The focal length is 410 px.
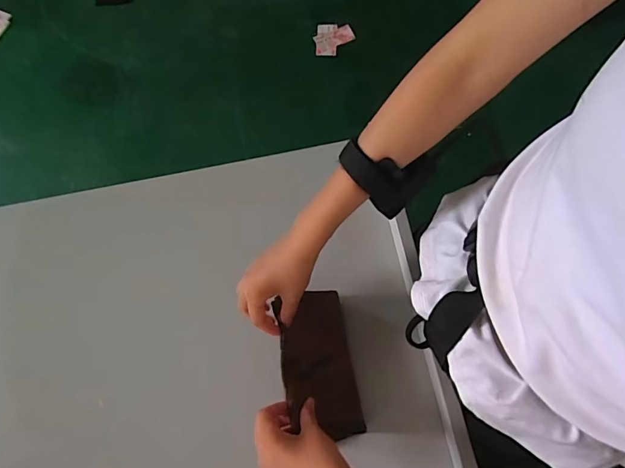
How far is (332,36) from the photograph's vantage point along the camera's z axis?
1.609 metres

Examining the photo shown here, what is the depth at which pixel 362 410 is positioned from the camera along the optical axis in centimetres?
48.6

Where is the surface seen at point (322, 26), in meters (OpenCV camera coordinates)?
(0.036, -0.808, 1.609)

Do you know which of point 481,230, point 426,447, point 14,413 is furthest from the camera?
point 14,413

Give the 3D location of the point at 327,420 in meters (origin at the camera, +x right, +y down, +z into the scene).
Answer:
(0.016, 0.206, 0.457)

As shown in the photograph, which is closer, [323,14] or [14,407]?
[14,407]

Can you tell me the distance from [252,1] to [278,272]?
1638 millimetres

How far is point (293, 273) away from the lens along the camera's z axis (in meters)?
0.425

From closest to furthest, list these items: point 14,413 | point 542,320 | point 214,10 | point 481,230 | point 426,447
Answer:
point 542,320, point 481,230, point 426,447, point 14,413, point 214,10

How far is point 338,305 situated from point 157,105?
4.192 feet

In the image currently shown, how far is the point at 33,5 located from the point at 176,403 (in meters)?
1.903

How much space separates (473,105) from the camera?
0.337 meters

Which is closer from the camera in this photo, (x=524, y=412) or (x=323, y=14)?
(x=524, y=412)

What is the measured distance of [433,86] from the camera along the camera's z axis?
0.327 meters

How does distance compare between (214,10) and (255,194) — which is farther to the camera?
(214,10)

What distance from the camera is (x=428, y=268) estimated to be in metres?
0.400

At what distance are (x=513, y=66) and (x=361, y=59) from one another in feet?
4.693

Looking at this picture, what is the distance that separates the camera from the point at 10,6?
1643 mm

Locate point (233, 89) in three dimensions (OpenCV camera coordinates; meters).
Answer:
(-0.301, -0.550, 1.549)

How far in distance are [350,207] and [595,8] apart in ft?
0.720

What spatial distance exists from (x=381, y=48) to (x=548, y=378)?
157.9cm

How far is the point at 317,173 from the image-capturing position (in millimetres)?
618

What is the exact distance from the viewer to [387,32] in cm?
163.2
